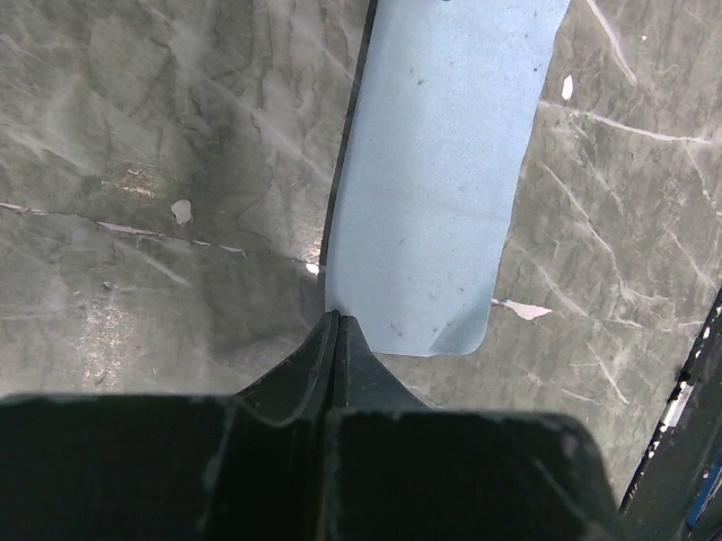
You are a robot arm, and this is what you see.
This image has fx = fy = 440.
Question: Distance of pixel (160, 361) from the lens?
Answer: Somewhere near 5.6 in.

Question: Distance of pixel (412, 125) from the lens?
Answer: Somewhere near 5.7 in.

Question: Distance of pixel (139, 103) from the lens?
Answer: Somewhere near 4.7 in.

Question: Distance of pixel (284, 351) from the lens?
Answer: Somewhere near 6.1 in.

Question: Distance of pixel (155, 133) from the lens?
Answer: Somewhere near 4.9 in.

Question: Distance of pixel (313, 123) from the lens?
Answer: Somewhere near 5.4 in.

